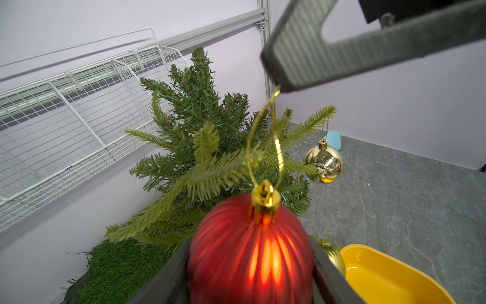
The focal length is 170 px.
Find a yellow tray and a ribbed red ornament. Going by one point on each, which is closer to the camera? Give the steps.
Yellow tray: at (383, 280), depth ≈ 32.7 cm
Ribbed red ornament: at (250, 263), depth ≈ 6.0 cm
Depths: 6.0 < 32.7
Closer to the camera: ribbed red ornament
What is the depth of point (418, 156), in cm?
53.3
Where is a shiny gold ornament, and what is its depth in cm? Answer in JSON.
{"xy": [323, 155], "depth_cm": 25.3}
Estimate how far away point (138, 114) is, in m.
0.444
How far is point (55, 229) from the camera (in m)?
0.385
